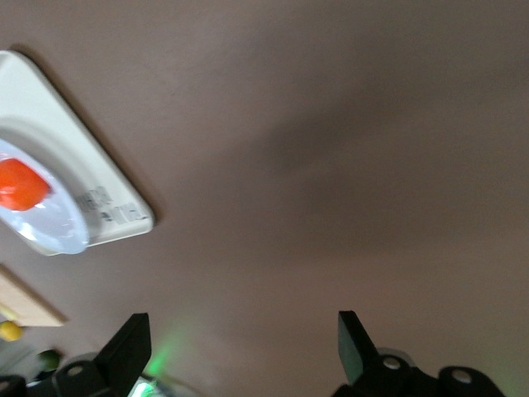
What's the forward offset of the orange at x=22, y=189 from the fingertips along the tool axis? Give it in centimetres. 29.5cm more.
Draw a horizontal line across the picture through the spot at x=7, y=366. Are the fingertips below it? No.
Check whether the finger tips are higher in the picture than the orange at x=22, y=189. No.
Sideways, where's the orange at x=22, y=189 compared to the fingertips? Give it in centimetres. Roughly 33.2cm to the left.
